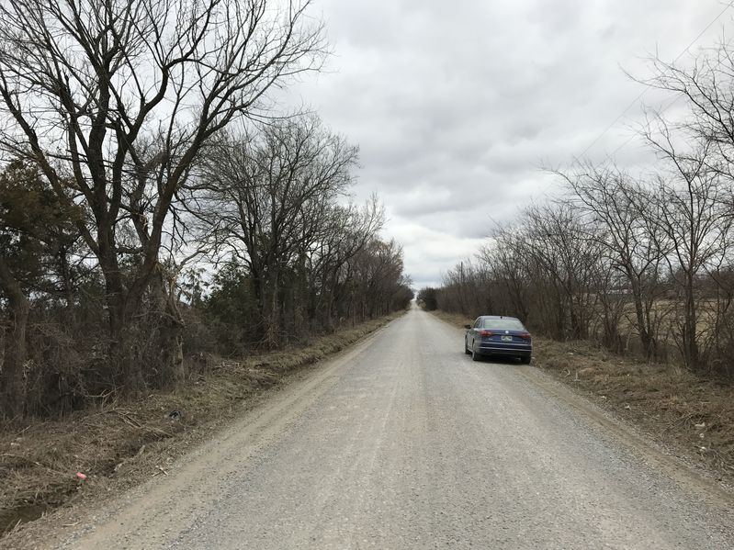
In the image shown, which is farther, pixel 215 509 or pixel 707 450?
pixel 707 450

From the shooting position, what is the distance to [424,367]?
13953mm

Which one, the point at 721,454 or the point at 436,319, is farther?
the point at 436,319

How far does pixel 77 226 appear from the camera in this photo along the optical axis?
352 inches

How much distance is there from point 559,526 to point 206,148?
11.5 meters

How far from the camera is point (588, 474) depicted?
4.96 meters

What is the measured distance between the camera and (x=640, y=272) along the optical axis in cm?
1489

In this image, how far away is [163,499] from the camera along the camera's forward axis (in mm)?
4477

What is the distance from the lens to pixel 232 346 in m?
18.0

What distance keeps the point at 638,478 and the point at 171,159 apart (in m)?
9.59

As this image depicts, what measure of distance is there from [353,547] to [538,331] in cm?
2423

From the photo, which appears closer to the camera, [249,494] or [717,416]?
[249,494]

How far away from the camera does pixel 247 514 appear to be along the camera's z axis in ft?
13.2

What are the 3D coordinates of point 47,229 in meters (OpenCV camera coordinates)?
(-5.97, -0.86, 8.66)

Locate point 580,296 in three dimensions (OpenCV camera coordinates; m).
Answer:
(8.93, 0.88, 19.42)

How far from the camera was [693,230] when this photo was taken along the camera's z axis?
38.2 ft

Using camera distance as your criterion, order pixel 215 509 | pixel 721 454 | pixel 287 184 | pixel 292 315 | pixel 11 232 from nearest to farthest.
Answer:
1. pixel 215 509
2. pixel 721 454
3. pixel 11 232
4. pixel 287 184
5. pixel 292 315

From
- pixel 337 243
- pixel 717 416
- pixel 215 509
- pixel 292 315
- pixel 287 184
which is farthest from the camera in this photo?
pixel 337 243

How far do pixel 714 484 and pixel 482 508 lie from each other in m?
2.69

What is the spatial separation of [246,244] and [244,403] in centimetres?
1016

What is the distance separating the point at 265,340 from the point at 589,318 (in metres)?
13.2

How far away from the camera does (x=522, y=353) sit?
15.4 m

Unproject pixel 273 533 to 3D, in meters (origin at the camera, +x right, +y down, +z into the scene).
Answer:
(-0.74, 2.04, 3.65)
